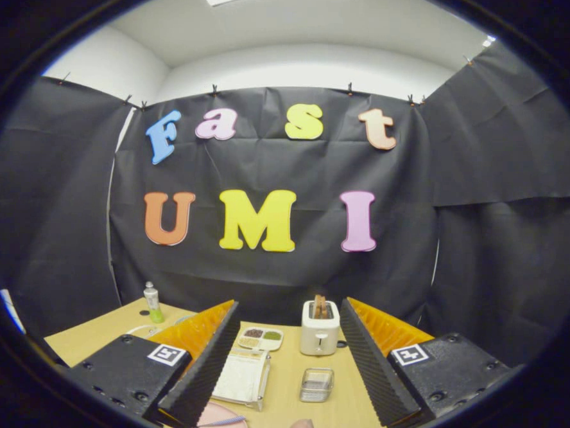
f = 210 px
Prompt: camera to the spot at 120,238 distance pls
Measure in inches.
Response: 34.8 in

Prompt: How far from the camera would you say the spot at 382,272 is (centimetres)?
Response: 85.3 cm

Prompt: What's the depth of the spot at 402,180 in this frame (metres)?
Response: 0.898 m

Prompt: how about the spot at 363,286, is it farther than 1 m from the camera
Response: no

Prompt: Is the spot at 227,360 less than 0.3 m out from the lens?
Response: no

